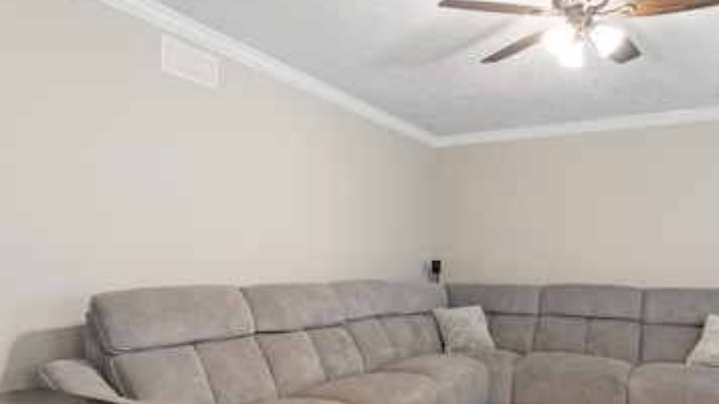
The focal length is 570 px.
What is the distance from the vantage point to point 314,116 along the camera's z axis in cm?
440

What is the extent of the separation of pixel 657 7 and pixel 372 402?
2240mm

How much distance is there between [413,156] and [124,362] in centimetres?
369

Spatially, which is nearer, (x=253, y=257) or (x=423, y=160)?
(x=253, y=257)

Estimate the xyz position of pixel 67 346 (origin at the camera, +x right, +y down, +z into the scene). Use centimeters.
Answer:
(-136, 69, 273)

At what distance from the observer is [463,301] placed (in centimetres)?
506

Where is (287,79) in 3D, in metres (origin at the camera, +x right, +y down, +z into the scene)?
(-0.48, -0.84, 4.12)

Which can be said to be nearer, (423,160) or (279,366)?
(279,366)

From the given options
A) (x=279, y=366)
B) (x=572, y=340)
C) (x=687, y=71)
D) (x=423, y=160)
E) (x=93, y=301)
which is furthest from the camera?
(x=423, y=160)

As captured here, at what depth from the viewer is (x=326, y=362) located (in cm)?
341

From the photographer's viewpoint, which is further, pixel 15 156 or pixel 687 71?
pixel 687 71

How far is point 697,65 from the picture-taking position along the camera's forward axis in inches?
143

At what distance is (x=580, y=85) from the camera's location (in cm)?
415

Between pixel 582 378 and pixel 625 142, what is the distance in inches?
87.2

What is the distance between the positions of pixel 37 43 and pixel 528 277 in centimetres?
426

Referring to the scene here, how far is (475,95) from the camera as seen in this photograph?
451 centimetres

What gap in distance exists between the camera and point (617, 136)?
4977 mm

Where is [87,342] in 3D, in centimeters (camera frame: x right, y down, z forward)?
(-121, 64, 262)

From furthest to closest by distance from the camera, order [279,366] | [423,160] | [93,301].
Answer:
[423,160] > [279,366] > [93,301]

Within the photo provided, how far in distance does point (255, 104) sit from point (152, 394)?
6.73 ft

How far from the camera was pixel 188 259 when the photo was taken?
3.35 metres

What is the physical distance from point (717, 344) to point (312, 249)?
3.00 meters

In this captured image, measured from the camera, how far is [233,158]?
3.70 m
